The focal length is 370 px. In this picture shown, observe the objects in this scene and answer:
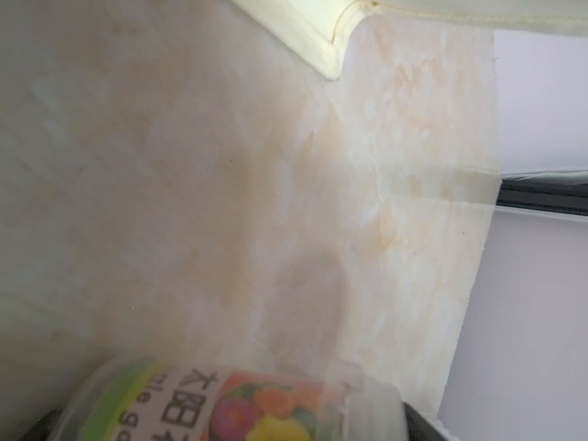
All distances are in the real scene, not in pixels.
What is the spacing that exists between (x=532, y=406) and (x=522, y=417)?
0.74 inches

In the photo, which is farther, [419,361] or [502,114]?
[502,114]

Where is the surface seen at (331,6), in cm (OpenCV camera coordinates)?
(1.3, -7.7, 14.8)

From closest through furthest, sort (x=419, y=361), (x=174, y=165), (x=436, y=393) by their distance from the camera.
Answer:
1. (x=174, y=165)
2. (x=419, y=361)
3. (x=436, y=393)

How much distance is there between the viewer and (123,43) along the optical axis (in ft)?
0.284

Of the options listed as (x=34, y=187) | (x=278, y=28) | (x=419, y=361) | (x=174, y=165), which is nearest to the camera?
(x=34, y=187)

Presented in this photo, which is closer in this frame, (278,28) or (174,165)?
(174,165)

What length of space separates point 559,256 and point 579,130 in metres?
0.161

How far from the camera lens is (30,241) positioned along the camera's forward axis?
0.243 ft

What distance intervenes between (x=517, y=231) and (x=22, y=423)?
26.72 inches

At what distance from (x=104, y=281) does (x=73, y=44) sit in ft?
0.179

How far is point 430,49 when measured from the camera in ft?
0.879

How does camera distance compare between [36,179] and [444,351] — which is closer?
[36,179]

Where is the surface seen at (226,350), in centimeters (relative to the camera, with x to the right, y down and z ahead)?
(-2.7, 4.6, 13.6)

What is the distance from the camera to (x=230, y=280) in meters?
0.133

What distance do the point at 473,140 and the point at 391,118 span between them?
22.2 cm

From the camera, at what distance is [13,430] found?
76 mm

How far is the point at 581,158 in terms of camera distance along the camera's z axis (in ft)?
1.941

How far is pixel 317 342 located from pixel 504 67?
0.441 metres

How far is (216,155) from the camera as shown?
0.118m

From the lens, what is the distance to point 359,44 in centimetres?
18.7

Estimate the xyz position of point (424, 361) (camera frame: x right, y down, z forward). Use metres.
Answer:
(0.122, 0.129, 0.385)

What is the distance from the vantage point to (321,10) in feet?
0.475
